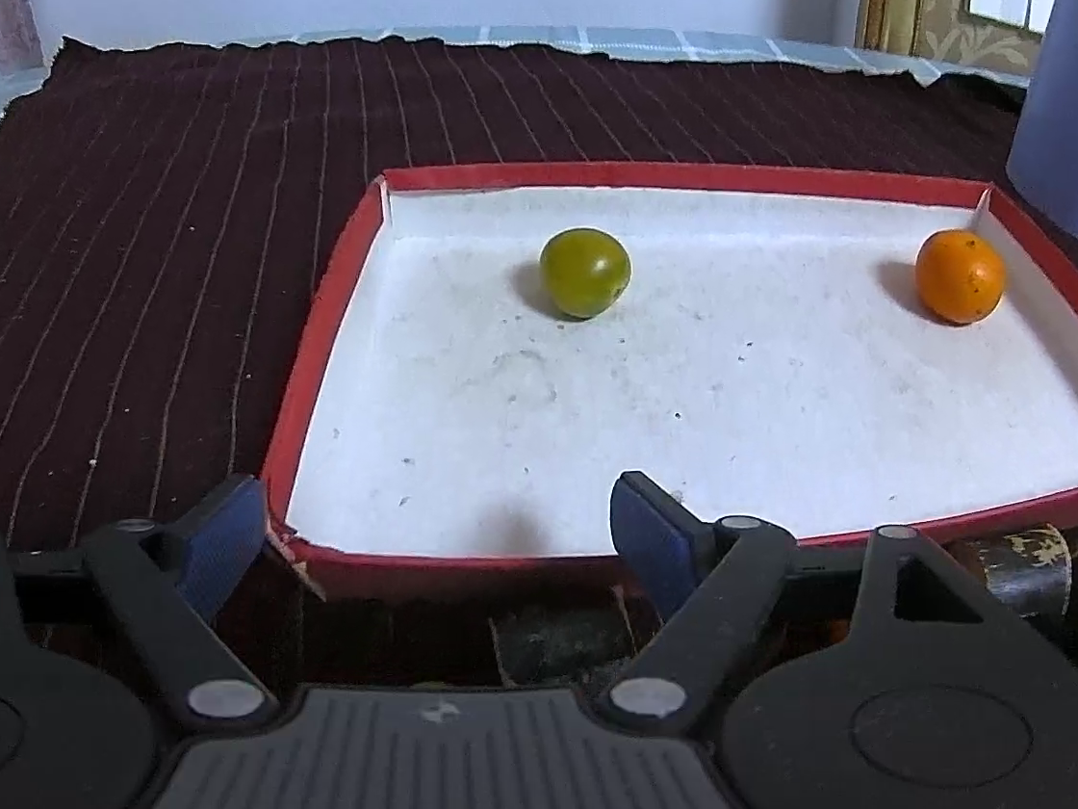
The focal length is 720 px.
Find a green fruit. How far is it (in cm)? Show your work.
Pixel: (584, 273)
Opposite edges: (548, 305), (615, 238)
Apparent size = √((615 - 548)² + (305 - 238)²) = 95 px
Actual size ≈ 3.6 cm
Distance from the camera = focal length · actual size / apparent size = 720 · 3.6 / 95 = 27.3 cm
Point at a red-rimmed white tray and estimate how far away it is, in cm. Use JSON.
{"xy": [321, 338], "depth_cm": 23.2}
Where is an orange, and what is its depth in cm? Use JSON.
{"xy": [960, 277], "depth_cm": 24.1}
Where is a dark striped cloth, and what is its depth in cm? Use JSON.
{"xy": [62, 251], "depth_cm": 34.5}
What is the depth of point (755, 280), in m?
0.288
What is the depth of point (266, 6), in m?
0.916
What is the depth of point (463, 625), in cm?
17.6
